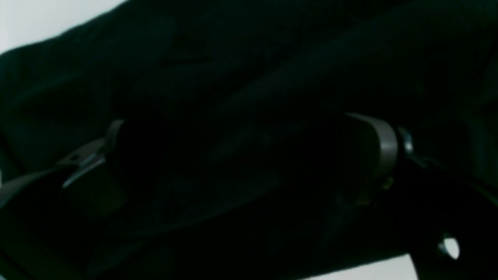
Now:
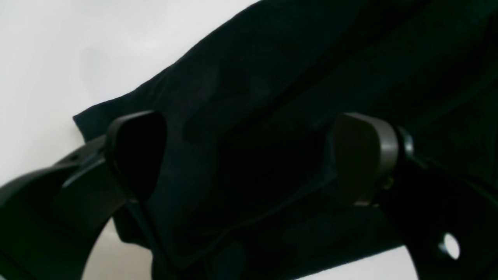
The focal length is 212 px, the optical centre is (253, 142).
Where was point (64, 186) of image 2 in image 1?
on the gripper
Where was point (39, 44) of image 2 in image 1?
out of view
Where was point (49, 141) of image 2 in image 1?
out of view
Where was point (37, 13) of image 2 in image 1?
out of view
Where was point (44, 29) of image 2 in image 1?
out of view
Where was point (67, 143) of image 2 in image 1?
out of view
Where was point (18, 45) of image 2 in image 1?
out of view
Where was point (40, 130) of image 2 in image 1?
out of view
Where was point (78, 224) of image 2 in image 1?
on the gripper
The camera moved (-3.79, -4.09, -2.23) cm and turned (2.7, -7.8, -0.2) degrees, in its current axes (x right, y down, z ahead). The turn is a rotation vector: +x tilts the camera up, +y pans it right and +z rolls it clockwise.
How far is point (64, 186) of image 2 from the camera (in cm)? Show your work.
Match in image 1: it moves with the camera, so can't triangulate
Depth by eye ~ 5.5 cm
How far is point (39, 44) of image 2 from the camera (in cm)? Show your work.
Match in image 1: out of view, so can't triangulate
Depth by eye ~ 20.0 cm
